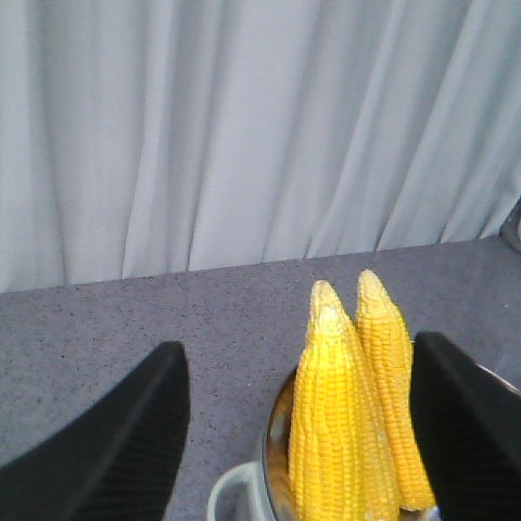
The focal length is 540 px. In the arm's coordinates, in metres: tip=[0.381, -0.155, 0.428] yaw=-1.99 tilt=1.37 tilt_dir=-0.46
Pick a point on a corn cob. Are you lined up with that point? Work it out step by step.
Corn cob: pixel (327, 483)
Where the gripper would land, going straight down: below the picture
Gap right in the picture ≈ 0.067 m
Gap up in the picture ≈ 0.115 m
Picture right, in the arm's axes = (cos(yaw), sin(yaw)) = (cos(-1.99), sin(-1.99)) = (-0.407, -0.913)
Picture up, in the arm's axes = (-sin(yaw), cos(yaw)) = (0.913, -0.407)
Move = gap right · picture right + gap up · picture up = 0.067 · (-0.407, -0.913) + 0.115 · (0.913, -0.407) = (0.078, -0.108) m
Target = tip + move = (0.381, -0.155) + (0.078, -0.108) = (0.459, -0.263) m
Length of the move = √(0.078² + (-0.108)²) = 0.133 m
Lined up (within 0.02 m)? 0.133 ≥ 0.02, so no
